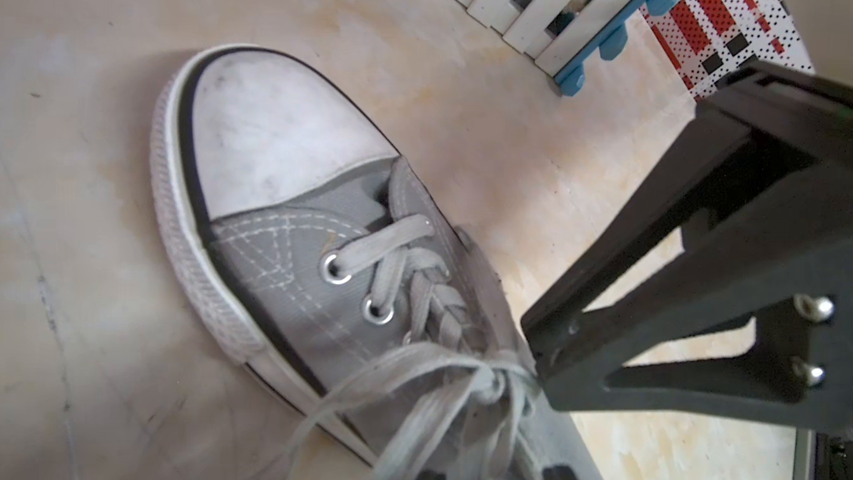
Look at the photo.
Q: What's the actual width across the white toe cap at pixel <282, 132> in cm? Number only.
A: 5
